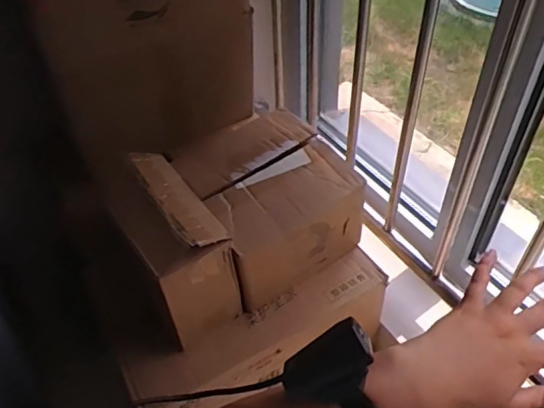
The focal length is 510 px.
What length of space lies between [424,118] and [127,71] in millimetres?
2184

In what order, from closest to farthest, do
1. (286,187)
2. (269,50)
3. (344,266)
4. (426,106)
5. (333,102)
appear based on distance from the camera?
(286,187) < (344,266) < (269,50) < (333,102) < (426,106)

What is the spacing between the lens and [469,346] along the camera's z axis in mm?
389

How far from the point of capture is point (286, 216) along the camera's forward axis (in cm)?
73.7

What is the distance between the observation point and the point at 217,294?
74.0cm

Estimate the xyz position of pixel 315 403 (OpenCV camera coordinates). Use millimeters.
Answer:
(32, 148, 376)

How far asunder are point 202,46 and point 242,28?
2.96 inches

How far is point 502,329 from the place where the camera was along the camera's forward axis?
0.395 m

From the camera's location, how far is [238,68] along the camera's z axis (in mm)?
921

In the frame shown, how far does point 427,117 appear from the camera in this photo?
8.937 ft

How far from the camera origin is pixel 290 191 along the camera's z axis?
0.757 metres

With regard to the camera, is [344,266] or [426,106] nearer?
[344,266]

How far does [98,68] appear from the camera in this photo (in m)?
0.795

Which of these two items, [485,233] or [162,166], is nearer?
[162,166]

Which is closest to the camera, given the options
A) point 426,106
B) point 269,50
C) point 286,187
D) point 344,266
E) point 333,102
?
point 286,187

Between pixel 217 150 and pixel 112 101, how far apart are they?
7.95 inches

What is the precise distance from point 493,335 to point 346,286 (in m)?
0.453

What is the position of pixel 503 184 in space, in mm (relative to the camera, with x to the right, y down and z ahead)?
(388, -33, 847)

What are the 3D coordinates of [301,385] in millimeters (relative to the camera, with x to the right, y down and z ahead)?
(22, 136, 378)

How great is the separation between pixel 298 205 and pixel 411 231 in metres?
0.362

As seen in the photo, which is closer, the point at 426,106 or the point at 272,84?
the point at 272,84

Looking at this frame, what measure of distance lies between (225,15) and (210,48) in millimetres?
72

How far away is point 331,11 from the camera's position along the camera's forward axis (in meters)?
1.164
